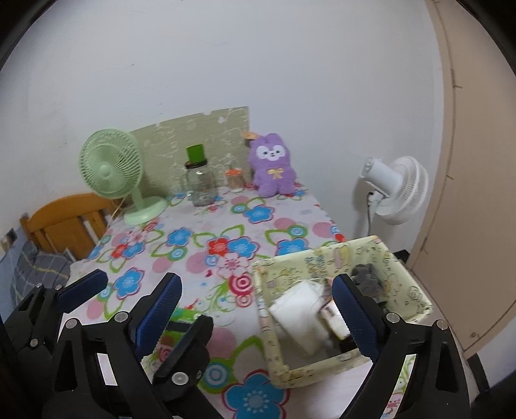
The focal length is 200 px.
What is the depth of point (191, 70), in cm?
50.2
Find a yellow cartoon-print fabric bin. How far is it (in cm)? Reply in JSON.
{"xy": [410, 284], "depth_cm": 18.9}
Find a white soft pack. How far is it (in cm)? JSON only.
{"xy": [300, 313], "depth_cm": 22.9}
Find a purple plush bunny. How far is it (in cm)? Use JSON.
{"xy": [272, 164], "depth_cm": 60.1}
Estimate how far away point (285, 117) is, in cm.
63.7
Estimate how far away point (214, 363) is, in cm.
22.5
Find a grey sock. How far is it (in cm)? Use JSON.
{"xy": [366, 279], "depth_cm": 24.5}
